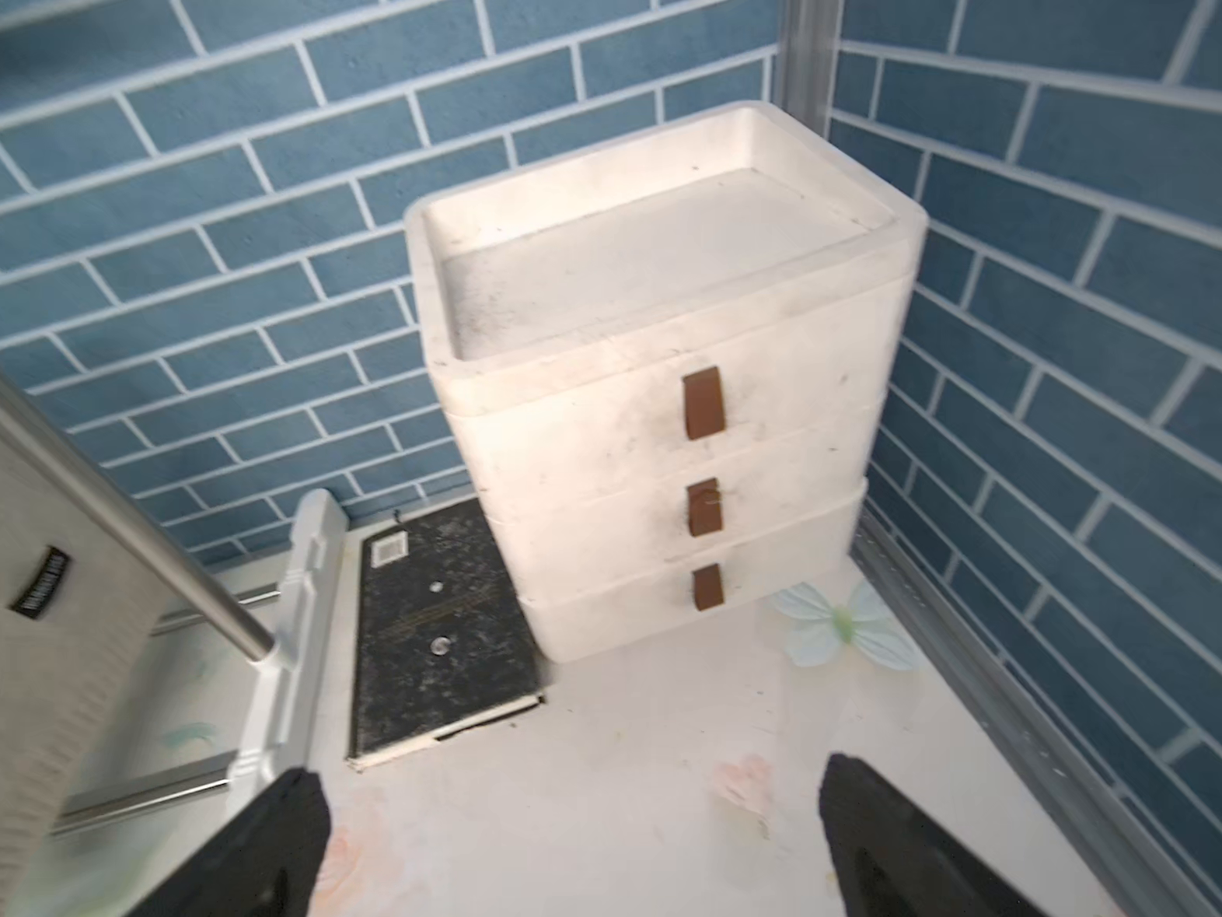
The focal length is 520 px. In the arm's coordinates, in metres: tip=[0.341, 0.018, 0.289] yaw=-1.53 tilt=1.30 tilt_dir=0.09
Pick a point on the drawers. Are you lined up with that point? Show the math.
Drawers: at (572, 453)
Going straight down, the gripper lands: below the image
Offset right in the image: about -0.010 m
Offset up in the image: about 0.191 m
Image right, in the arm's axes = (cos(yaw), sin(yaw)) = (cos(-1.53), sin(-1.53)) = (0.041, -0.999)
Image up, in the arm's axes = (-sin(yaw), cos(yaw)) = (0.999, 0.041)
Move = offset right * image right + offset up * image up = -0.010 * (0.041, -0.999) + 0.191 * (0.999, 0.041) = (0.190, 0.018) m
New position = tip + move = (0.341, 0.018) + (0.190, 0.018) = (0.531, 0.036) m
Distance to move = sqrt(0.190^2 + 0.018^2) = 0.191 m
Lined up (within 0.02 m)? 0.191 >= 0.02, so no
